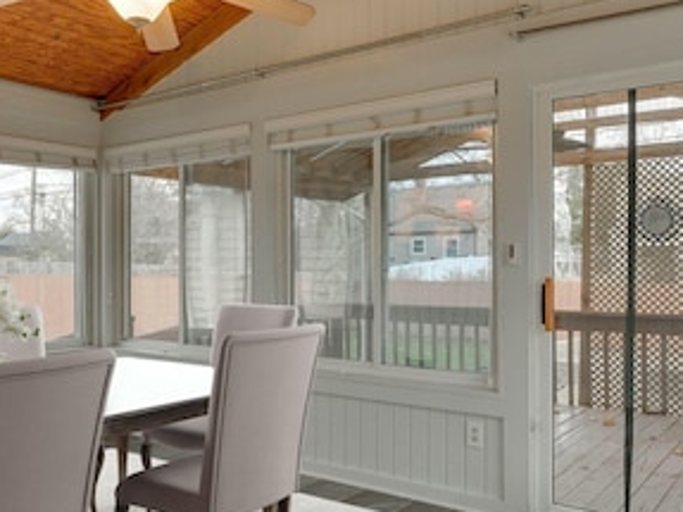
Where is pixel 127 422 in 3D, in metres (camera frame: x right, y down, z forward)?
(-0.73, 0.57, 2.42)

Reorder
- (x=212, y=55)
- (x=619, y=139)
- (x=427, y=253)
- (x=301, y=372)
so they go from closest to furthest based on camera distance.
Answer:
(x=301, y=372) → (x=619, y=139) → (x=427, y=253) → (x=212, y=55)

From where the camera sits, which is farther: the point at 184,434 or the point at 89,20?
the point at 89,20

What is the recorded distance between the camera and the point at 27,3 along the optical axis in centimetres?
410

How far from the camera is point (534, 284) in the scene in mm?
3416

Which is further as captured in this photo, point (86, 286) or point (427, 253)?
point (86, 286)

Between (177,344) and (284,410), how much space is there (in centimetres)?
268

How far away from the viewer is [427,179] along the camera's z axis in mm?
3861

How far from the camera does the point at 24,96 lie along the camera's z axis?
4946mm

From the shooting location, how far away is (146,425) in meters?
2.50

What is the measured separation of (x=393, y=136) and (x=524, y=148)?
0.81 m

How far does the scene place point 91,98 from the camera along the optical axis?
5.37m

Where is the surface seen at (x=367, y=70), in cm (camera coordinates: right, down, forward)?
(14, -103, 398)

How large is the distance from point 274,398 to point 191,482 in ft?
1.35

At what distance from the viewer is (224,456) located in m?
2.38

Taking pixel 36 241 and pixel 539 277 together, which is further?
pixel 36 241

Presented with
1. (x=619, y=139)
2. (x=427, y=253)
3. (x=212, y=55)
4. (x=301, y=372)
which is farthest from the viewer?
(x=212, y=55)

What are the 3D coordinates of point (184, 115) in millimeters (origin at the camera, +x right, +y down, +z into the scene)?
(-1093, -972, 4899)

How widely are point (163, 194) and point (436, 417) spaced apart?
2653 mm

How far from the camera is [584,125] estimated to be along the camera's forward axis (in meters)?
3.36

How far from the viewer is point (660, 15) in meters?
3.08

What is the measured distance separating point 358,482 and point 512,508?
900 mm

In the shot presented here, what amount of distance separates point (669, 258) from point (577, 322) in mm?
496
